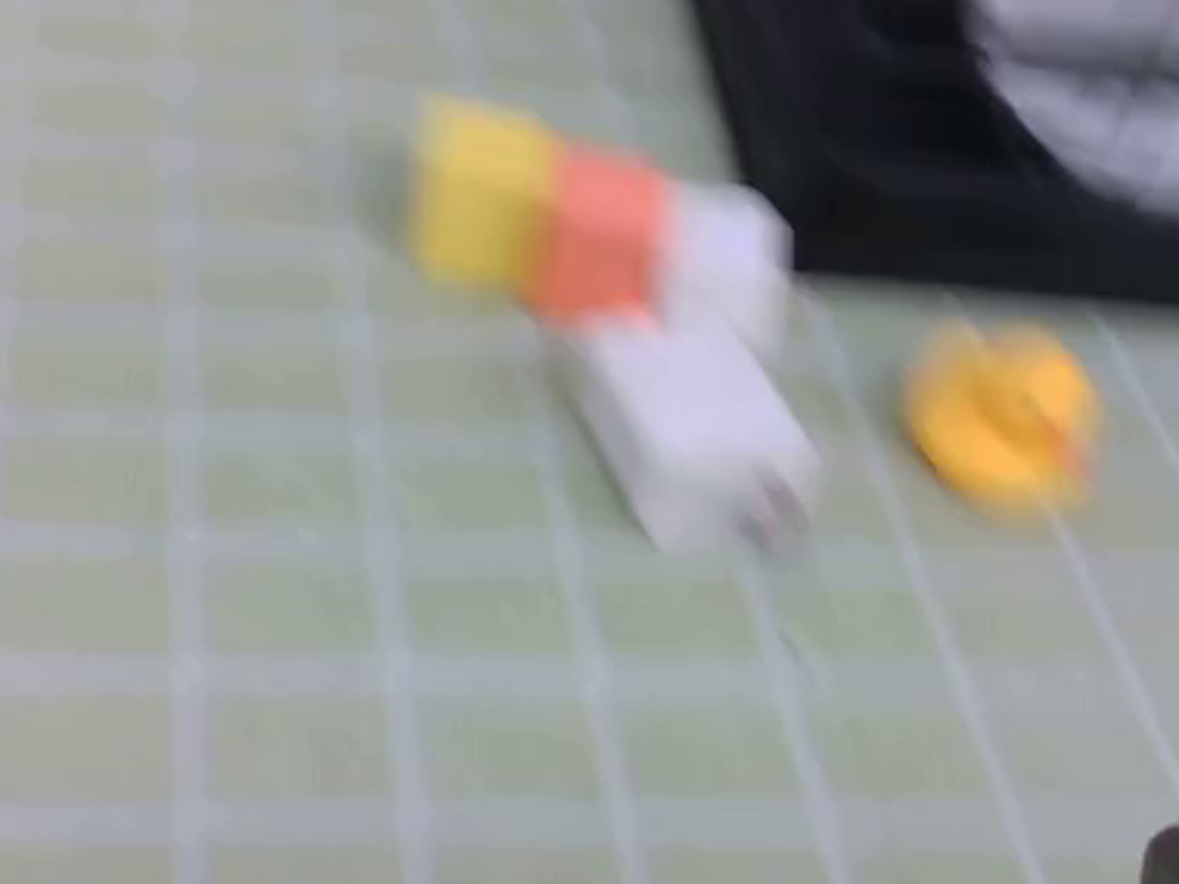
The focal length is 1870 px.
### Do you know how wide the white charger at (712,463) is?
4.9 centimetres.

